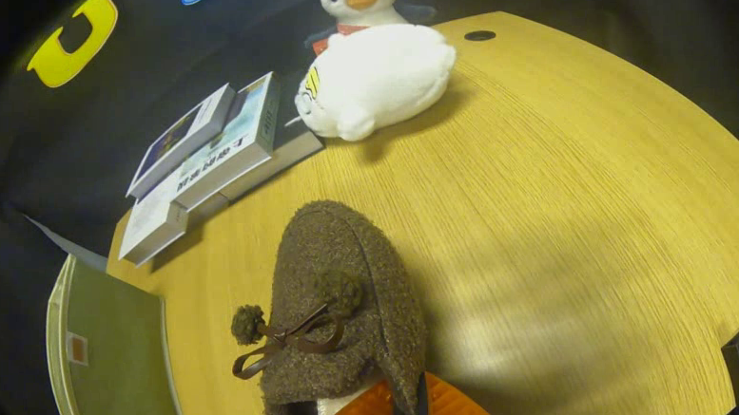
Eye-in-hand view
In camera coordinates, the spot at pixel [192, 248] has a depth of 0.40 meters.
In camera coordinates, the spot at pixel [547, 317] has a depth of 0.17 meters.
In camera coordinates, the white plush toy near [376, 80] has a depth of 0.29 meters.
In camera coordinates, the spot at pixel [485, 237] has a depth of 0.23 meters.
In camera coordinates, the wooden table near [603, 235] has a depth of 0.18 meters.
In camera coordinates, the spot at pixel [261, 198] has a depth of 0.38 meters.
